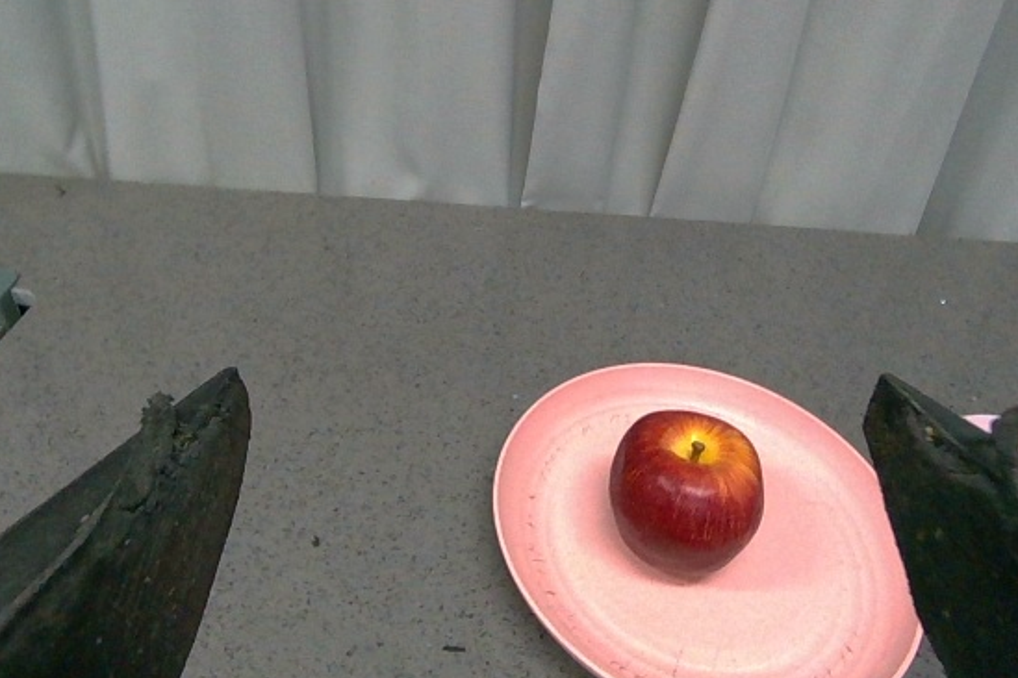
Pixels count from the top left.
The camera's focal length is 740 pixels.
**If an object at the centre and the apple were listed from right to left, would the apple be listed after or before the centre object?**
before

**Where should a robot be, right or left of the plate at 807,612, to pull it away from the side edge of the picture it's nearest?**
left

